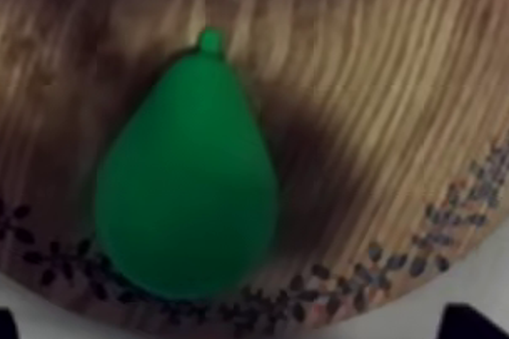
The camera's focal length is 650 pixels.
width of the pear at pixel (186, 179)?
The pear at pixel (186, 179) is roughly 5.7 centimeters across.
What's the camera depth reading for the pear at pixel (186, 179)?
The scene depth at the pear at pixel (186, 179) is 19.1 centimeters.
